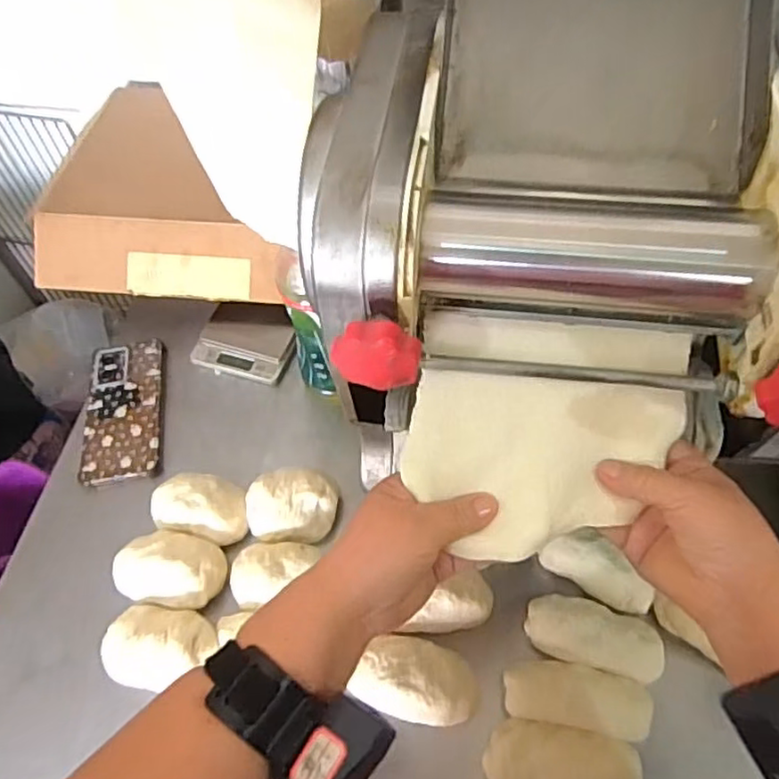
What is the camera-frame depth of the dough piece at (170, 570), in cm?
56.9
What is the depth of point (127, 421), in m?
0.67
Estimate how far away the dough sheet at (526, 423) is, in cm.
38.9
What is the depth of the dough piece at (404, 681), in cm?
50.3
